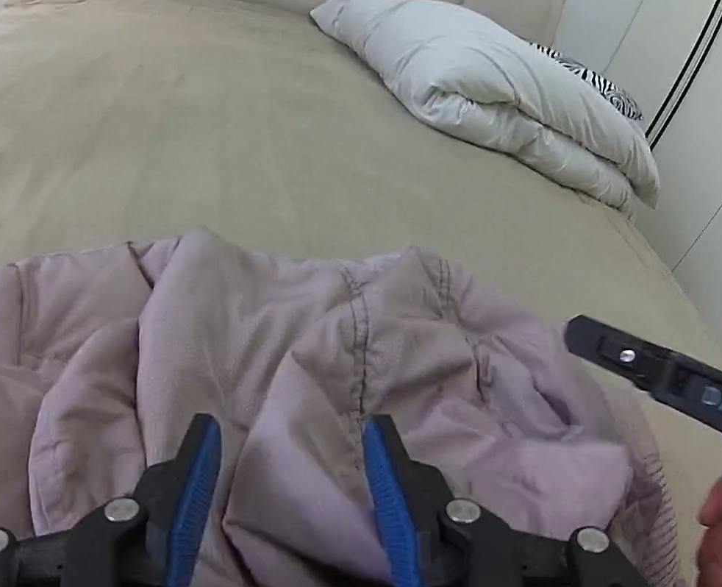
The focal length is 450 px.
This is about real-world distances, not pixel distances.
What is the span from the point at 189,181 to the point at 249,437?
24.3cm

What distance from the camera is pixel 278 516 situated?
11.7 centimetres

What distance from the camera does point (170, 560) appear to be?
0.059 metres

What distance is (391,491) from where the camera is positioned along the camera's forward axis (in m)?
0.086

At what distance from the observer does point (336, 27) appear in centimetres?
110.8

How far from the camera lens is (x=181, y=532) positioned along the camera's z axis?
0.219 ft

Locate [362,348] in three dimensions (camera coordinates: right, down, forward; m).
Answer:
(0.001, 0.022, 0.182)

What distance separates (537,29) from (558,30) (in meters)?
0.198

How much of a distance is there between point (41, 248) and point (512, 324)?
0.266 m

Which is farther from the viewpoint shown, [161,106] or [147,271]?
[161,106]

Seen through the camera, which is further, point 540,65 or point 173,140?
point 540,65

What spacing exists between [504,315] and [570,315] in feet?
0.802

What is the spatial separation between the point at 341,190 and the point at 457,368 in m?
0.255

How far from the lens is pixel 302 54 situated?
2.782 ft

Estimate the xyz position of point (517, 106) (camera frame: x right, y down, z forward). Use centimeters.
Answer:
(30.3, -34.5, 76.0)

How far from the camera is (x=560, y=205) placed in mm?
760

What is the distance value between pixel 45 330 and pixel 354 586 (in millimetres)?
150

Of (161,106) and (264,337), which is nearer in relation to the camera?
(264,337)

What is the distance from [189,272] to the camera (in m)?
0.172

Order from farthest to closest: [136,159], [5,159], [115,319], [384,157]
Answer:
[384,157] → [136,159] → [5,159] → [115,319]

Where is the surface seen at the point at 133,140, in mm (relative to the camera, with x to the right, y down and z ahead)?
(-185, -130, 328)

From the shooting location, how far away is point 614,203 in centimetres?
101.6

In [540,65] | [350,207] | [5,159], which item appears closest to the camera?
[5,159]
